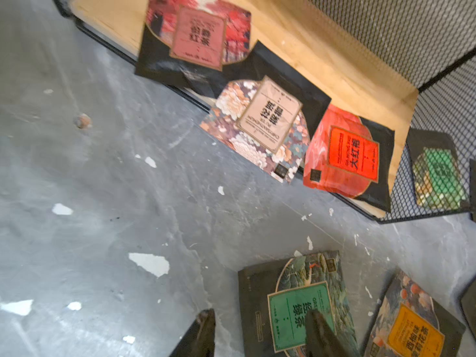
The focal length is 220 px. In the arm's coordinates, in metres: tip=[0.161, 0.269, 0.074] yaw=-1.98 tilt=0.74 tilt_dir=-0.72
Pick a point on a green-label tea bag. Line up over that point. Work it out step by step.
Green-label tea bag: at (289, 311)
Spot straight below the gripper: (231, 293)
Error right in the picture ≈ 0.046 m
Error up in the picture ≈ -0.013 m
Picture right, in the arm's axes = (cos(yaw), sin(yaw)) = (cos(-1.98), sin(-1.98)) = (-0.398, -0.917)
Picture up, in the arm's axes = (-sin(yaw), cos(yaw)) = (0.917, -0.398)
Move = error right × picture right + error up × picture up = 0.046 × (-0.398, -0.917) + (-0.013) × (0.917, -0.398) = (-0.030, -0.037) m
Target = tip + move = (0.161, 0.269) + (-0.030, -0.037) = (0.131, 0.232) m
Length of the move = √((-0.030)² + (-0.037)²) = 0.048 m
Lined up before the move (within 0.02 m)? 0.048 ≥ 0.02, so no
